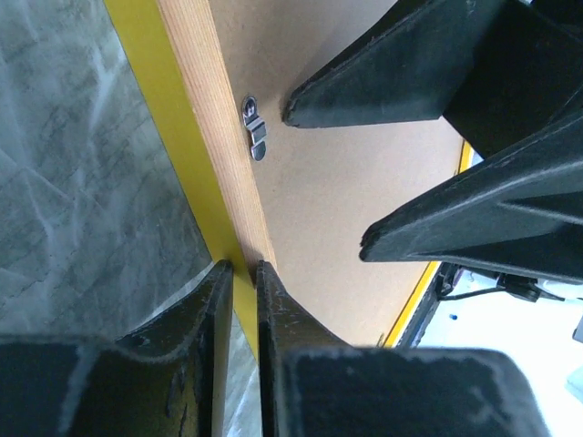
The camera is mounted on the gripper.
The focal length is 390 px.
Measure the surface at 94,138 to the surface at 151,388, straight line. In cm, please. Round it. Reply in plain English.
Taking depth into account, the surface at 94,138 and the surface at 151,388 are 8 centimetres apart.
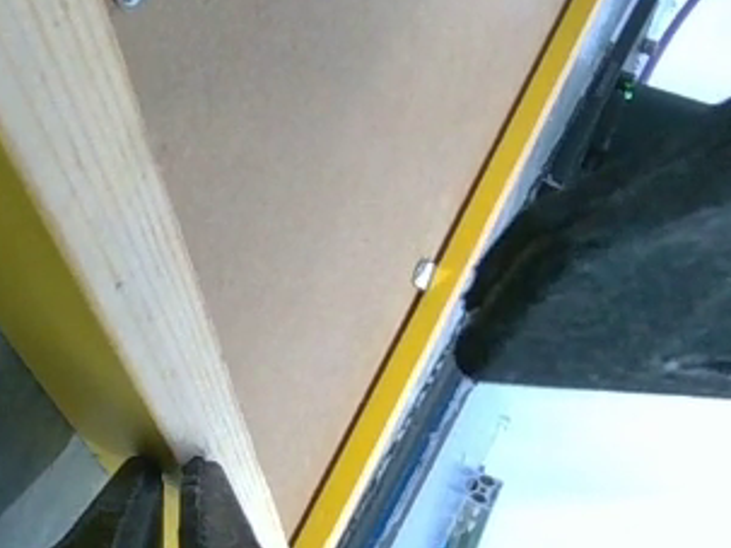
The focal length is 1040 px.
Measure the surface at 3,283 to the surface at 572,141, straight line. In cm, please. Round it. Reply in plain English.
Taking depth into account, the surface at 3,283 and the surface at 572,141 are 51 centimetres apart.
